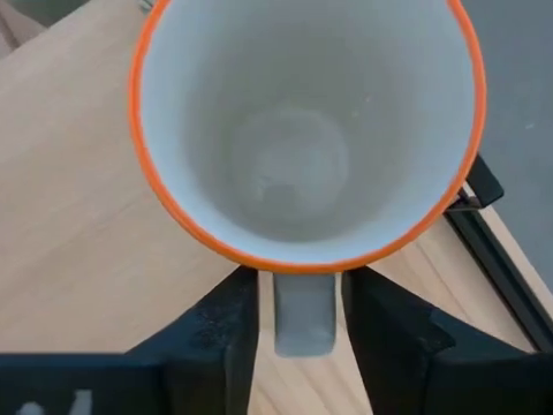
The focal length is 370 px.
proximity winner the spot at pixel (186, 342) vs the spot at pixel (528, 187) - the spot at pixel (186, 342)
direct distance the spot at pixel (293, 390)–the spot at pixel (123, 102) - 27.5 cm
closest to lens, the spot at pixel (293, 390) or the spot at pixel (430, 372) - the spot at pixel (430, 372)
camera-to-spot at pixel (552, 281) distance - 114.2 cm
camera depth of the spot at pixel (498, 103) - 117.9 cm
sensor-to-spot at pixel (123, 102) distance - 20.9 cm
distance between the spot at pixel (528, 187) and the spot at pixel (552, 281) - 29.5 cm
